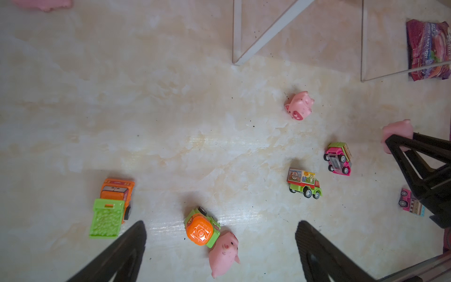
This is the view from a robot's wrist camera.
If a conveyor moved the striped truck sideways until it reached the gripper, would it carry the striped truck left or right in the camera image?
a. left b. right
a.

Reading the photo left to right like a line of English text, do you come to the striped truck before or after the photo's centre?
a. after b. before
a.

